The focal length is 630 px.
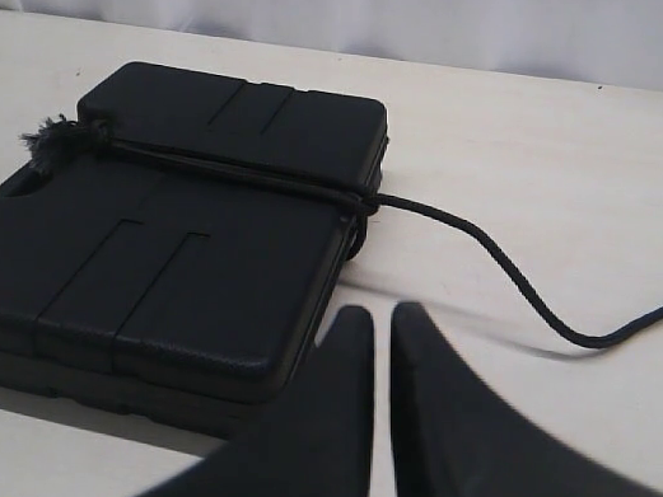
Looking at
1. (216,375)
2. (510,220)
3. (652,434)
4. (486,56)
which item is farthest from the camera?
(486,56)

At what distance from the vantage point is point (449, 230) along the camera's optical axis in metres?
0.452

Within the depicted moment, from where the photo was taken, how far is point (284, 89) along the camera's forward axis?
0.454 m

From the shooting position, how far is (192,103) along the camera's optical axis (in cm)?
43.8

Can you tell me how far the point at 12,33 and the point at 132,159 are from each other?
439 millimetres

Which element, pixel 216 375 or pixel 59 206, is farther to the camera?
pixel 59 206

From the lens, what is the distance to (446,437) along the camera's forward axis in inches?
2.82

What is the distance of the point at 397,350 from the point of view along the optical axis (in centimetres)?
9.9

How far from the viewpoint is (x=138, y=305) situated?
11.40 inches

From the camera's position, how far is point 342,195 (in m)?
0.366

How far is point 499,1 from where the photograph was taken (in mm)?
647

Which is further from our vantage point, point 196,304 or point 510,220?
point 510,220

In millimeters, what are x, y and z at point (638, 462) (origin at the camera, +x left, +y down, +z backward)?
(-151, 105, -314)

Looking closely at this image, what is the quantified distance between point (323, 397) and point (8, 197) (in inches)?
13.68

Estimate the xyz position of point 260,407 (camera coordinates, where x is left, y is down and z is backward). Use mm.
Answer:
(30, 67, -275)

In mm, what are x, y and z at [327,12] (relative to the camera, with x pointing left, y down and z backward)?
(5, -269, -699)

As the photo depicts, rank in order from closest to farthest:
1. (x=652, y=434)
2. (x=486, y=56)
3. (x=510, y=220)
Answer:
(x=652, y=434) → (x=510, y=220) → (x=486, y=56)

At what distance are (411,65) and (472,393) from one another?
2.147ft

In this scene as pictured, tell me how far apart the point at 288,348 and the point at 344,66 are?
1.552ft

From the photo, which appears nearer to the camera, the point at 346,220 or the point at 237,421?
the point at 237,421

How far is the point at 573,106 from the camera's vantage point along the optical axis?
62.8 centimetres

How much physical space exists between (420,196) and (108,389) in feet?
0.900

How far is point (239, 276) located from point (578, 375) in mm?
197
